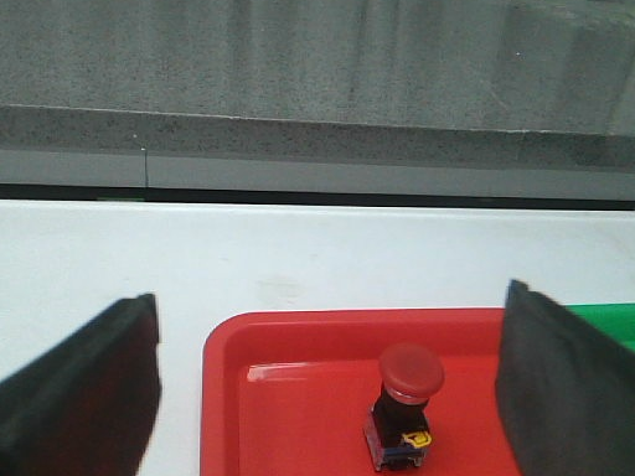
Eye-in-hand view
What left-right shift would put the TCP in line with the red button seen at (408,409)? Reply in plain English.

Approximately 0.050m to the right.

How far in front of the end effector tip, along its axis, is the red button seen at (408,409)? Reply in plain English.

0.194m from the fingertips.

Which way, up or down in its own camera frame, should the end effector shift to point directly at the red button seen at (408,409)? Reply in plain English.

Down in the wrist-cam view.

